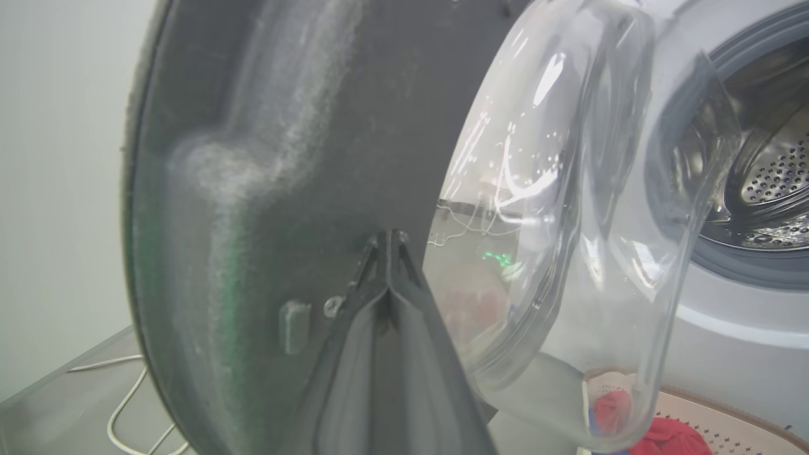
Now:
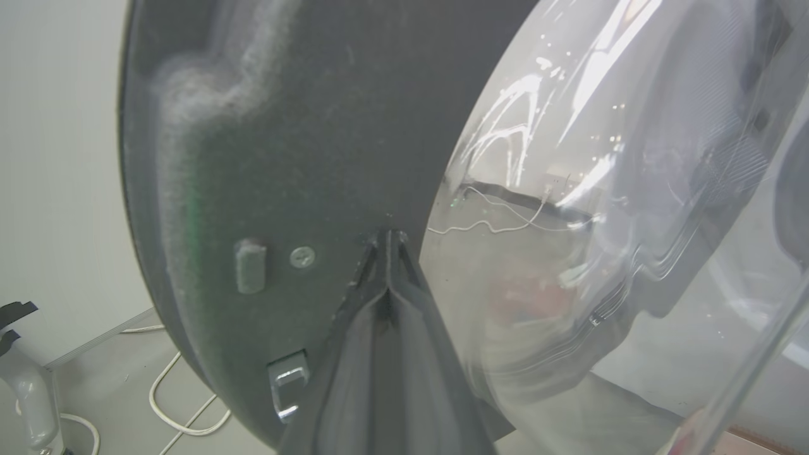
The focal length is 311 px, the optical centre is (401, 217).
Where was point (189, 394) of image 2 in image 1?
[149, 423]
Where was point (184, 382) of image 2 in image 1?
[142, 411]
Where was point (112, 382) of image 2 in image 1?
[65, 420]
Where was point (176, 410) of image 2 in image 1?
[137, 441]
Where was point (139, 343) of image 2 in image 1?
[91, 379]
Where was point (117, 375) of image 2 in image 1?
[70, 413]
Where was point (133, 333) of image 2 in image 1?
[83, 370]
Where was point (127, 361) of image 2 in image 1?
[79, 399]
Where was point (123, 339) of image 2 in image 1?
[73, 377]
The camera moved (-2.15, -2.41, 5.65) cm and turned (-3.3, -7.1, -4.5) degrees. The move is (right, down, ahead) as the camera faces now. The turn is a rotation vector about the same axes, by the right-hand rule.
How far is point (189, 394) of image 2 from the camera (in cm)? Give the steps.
In image 1: (149, 423)
Lens distortion: too large to triangulate
Depth by eye ≈ 61.9 cm
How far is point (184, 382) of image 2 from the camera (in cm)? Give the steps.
In image 1: (142, 411)
Lens distortion: too large to triangulate
Depth by eye ≈ 64.7 cm
